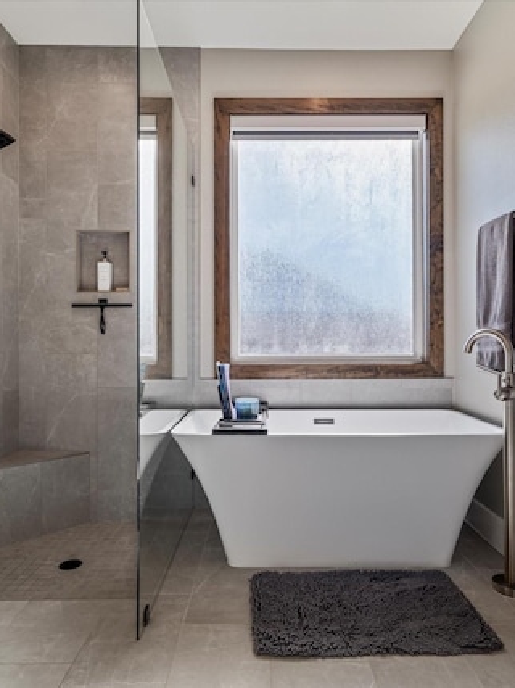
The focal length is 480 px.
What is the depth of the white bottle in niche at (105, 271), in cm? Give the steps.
Edges: (104, 250), (104, 292)
Actual size ≈ 23.2 cm
Size in pixels = 292 - 250 = 42 px
Depth = focal length · actual size / size in pixels = 480 · 23.2 / 42 = 265.1 cm
